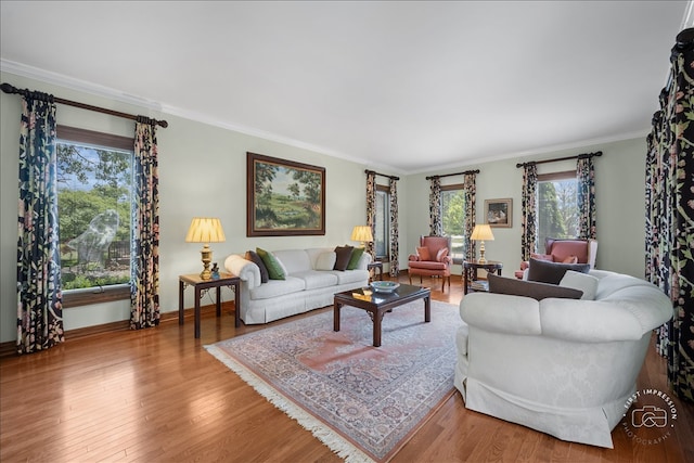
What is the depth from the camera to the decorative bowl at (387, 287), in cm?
383.7
